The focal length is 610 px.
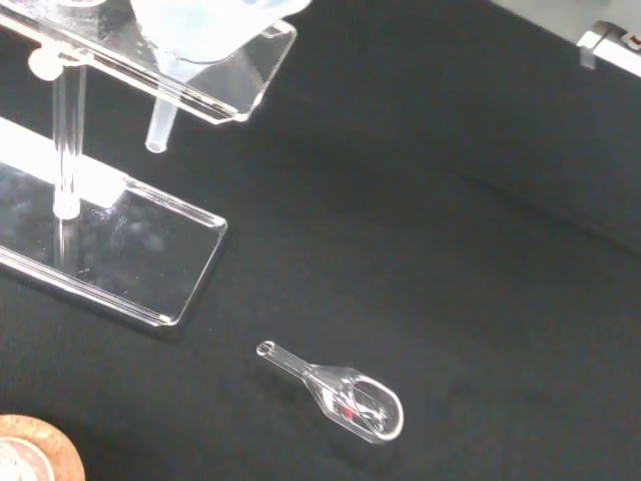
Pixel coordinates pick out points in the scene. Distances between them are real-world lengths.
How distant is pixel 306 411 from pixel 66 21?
0.867 ft

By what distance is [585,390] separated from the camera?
487 millimetres

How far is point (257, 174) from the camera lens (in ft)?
1.630

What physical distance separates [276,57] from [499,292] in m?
0.309

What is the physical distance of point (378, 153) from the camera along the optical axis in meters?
0.560

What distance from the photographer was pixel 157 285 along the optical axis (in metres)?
0.412

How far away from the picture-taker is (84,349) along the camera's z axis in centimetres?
37.4

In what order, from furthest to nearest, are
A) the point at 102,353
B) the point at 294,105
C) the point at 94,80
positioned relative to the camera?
the point at 294,105, the point at 94,80, the point at 102,353

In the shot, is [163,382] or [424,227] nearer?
[163,382]

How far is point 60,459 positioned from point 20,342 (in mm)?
87

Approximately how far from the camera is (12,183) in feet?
1.370

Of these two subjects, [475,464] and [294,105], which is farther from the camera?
[294,105]

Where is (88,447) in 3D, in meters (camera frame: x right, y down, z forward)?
(-0.131, 0.115, 0.344)

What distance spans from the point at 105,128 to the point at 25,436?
24.7 cm

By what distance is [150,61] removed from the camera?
26.5 centimetres

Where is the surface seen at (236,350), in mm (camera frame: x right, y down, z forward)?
(-57, 72, 406)

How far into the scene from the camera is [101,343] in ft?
1.243

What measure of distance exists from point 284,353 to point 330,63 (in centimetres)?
32.2

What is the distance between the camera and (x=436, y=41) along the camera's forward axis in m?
0.698

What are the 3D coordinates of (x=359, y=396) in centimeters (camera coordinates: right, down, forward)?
(2.3, 10.1, 40.0)

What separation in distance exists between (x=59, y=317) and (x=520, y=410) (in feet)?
1.070

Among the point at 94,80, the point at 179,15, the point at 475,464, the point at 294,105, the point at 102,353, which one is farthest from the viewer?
the point at 294,105

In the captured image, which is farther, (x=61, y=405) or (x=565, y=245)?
(x=565, y=245)
